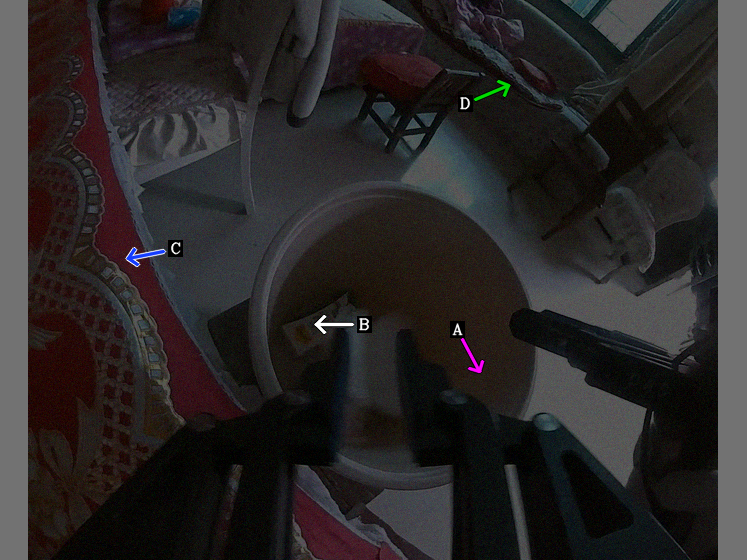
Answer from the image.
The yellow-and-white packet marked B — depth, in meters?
approximately 0.423 metres
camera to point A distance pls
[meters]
approximately 0.334 metres
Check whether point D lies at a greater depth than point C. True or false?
true
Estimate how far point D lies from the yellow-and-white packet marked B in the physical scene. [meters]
approximately 1.939 metres
